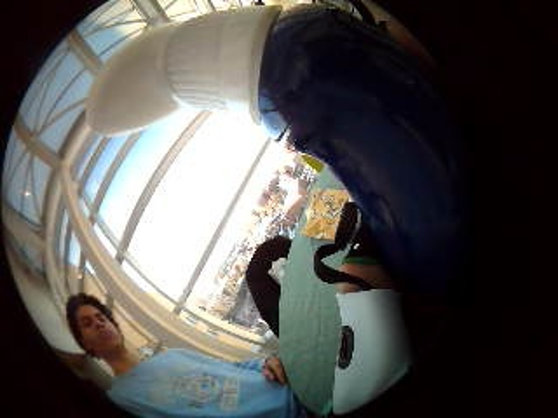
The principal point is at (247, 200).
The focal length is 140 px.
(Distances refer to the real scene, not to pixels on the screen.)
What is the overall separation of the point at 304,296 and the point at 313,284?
0.042m

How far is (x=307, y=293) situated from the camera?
0.284m

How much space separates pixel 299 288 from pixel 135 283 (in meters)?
1.856

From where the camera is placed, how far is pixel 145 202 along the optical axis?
1.623m

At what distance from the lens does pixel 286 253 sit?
0.843 m

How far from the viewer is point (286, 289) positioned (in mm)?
395

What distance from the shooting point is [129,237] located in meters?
1.573

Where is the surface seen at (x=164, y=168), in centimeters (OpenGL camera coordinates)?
(-112.9, 43.5, -164.1)

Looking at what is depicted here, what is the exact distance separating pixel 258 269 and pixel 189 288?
1.124 meters

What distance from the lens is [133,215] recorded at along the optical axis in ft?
5.138

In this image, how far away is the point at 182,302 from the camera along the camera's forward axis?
4.289 ft

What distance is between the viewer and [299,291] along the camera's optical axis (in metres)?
0.323

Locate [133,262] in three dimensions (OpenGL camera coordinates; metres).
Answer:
(-1.675, -0.923, -1.478)

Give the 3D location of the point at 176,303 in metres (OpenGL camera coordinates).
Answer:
(-0.887, -1.320, -1.295)

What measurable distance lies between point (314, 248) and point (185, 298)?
1.723 meters

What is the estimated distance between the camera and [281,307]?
13.87 inches
